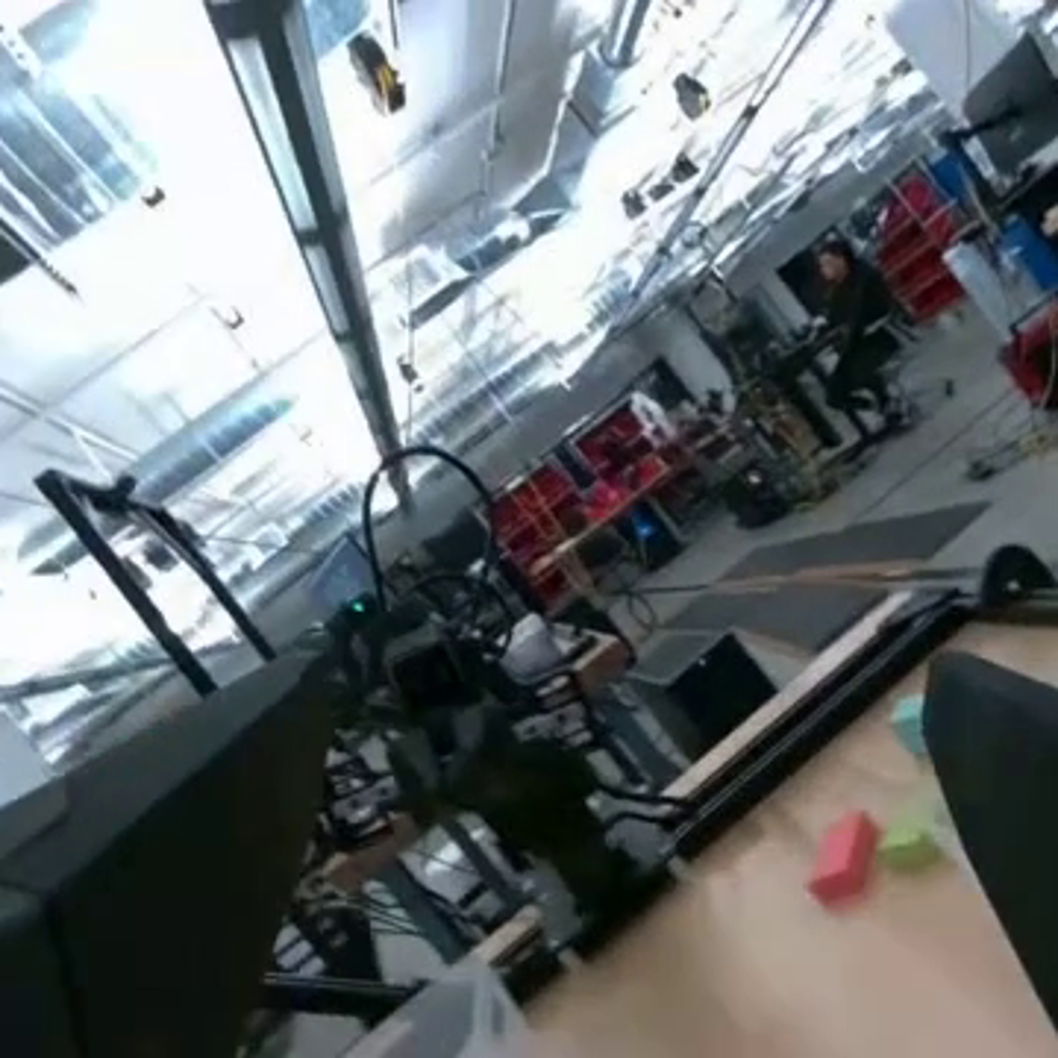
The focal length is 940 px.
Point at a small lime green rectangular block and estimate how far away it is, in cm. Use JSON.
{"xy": [906, 847], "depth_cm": 51.7}
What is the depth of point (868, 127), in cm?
533.1
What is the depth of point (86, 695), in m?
4.843
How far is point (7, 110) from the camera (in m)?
2.181
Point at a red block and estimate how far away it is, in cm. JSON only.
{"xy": [841, 865], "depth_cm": 54.0}
